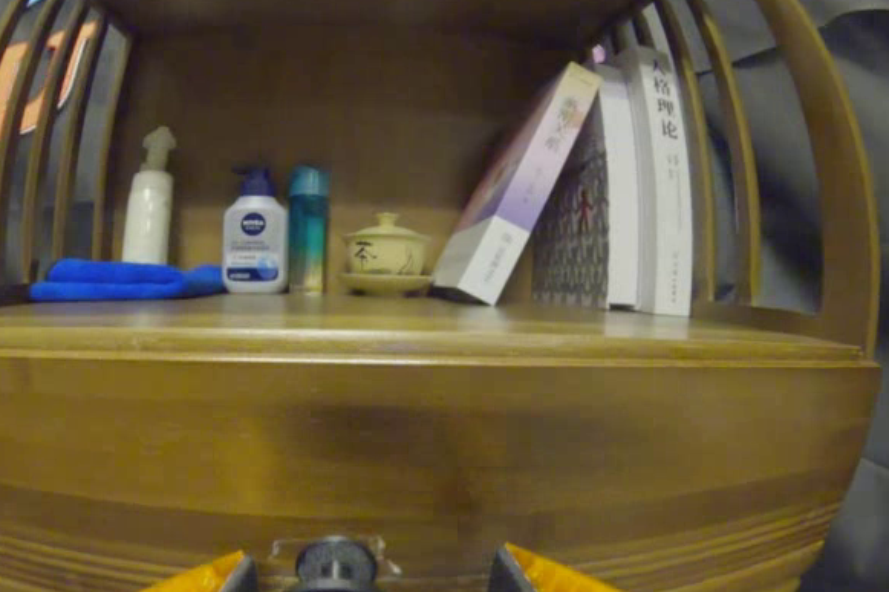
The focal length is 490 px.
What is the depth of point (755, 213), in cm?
23.8
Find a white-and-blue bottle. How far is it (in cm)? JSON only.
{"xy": [253, 239], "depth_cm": 43.9}
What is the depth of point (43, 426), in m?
0.140
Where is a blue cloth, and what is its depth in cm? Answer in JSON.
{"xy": [117, 282], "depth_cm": 34.2}
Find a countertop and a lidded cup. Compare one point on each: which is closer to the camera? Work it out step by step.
Countertop: pixel (329, 328), depth ≈ 15.6 cm
Lidded cup: pixel (384, 251), depth ≈ 41.1 cm
Comparison: 15.6 < 41.1
Closer to the camera: countertop
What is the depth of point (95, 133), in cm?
40.1
